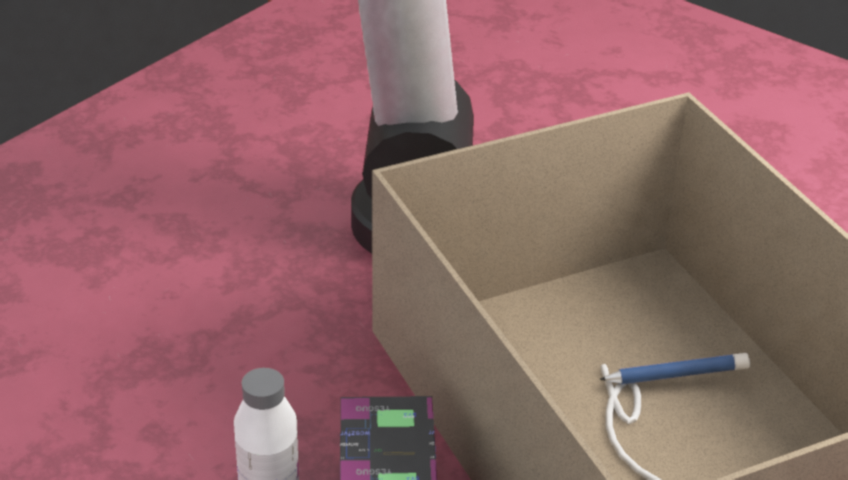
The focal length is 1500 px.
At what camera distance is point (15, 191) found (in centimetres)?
145.8

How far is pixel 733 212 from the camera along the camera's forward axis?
128.1 centimetres

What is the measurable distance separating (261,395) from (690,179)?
474 mm

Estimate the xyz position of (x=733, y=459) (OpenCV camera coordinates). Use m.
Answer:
(0.245, 0.174, 1.188)

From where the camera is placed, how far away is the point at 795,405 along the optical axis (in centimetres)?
123.9

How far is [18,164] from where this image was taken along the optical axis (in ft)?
4.904

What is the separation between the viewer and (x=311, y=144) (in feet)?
5.032

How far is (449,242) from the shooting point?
1.279m

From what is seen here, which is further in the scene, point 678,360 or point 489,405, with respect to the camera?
point 678,360

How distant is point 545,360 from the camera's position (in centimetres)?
127.6

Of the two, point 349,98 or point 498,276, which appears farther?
point 349,98

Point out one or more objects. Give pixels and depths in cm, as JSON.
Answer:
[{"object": "bottle", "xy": [265, 429], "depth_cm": 107.2}]

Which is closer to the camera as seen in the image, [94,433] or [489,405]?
[489,405]

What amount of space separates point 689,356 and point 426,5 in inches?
14.66

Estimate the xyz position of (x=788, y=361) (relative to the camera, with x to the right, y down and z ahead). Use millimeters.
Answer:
(306, 102, 1259)

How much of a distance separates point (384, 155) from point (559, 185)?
0.155 m

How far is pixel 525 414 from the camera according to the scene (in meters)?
1.035

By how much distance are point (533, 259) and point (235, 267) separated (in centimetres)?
27.2
